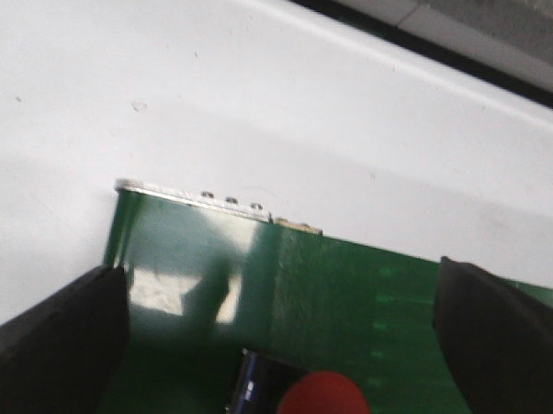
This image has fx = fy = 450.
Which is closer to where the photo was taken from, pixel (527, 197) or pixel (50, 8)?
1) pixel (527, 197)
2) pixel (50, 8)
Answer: 2
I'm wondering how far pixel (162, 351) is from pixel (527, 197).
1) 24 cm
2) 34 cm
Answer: 2
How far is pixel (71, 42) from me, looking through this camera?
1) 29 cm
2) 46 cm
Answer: 1
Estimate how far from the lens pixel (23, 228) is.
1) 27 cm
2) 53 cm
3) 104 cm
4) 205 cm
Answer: 1
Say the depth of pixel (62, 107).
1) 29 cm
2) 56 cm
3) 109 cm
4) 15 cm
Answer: 1
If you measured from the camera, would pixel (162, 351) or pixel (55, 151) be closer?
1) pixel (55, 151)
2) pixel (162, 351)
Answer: 2
